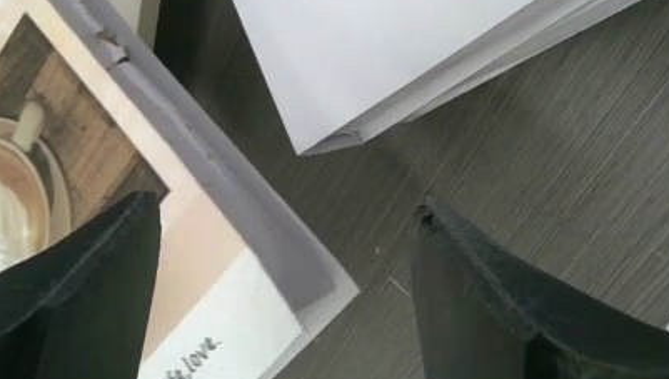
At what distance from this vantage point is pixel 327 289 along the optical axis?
258mm

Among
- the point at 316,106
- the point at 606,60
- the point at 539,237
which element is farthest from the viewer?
the point at 539,237

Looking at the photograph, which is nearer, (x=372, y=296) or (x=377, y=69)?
(x=377, y=69)

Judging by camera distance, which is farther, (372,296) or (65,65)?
(372,296)

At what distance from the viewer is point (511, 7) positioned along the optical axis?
0.673 feet

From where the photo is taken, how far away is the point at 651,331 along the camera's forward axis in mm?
83

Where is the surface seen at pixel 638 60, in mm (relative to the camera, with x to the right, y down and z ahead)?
(135, -58, 324)

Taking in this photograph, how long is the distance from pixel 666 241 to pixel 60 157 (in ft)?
0.848

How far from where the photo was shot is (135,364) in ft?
0.429

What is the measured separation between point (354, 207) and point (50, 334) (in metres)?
0.366

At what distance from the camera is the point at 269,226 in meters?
0.258

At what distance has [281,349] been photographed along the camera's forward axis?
235 millimetres

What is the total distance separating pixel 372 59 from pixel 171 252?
96 mm

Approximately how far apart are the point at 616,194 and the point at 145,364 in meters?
0.220

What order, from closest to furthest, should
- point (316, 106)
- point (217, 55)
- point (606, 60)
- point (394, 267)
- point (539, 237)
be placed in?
1. point (316, 106)
2. point (606, 60)
3. point (539, 237)
4. point (394, 267)
5. point (217, 55)

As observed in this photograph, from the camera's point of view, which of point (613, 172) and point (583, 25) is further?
point (613, 172)

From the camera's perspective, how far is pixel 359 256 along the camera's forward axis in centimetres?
45.1

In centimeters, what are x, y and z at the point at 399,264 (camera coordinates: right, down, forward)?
(3.7, 4.3, 43.0)

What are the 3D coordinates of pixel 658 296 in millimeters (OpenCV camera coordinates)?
(143, 47, 334)

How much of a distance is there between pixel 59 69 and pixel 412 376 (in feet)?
0.896

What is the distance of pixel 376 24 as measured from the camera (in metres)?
0.236

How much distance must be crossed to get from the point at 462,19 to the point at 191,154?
10.4cm

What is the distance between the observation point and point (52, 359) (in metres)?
0.085
